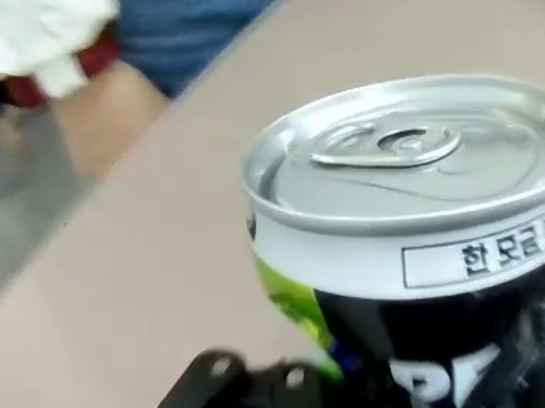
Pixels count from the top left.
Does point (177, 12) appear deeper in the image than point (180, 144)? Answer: yes
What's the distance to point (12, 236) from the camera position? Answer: The camera is 1287 mm from point (12, 236).
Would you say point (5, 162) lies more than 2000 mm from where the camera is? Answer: no
